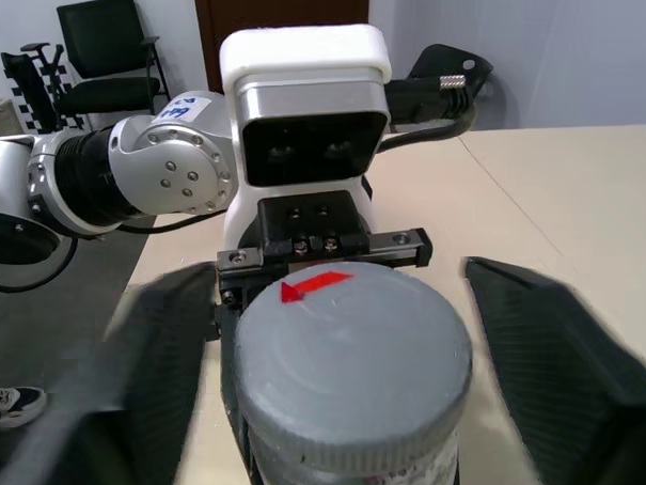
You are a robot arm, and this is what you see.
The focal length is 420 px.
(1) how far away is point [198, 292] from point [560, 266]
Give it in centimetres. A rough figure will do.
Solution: 37 centimetres
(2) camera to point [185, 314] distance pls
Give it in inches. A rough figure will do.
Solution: 3 inches
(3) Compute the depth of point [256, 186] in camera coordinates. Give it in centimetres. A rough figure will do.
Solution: 14 centimetres
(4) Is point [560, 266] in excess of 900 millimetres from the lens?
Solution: no
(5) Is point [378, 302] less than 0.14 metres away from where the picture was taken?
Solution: yes
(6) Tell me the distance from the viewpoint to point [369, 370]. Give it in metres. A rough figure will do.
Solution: 0.07 metres
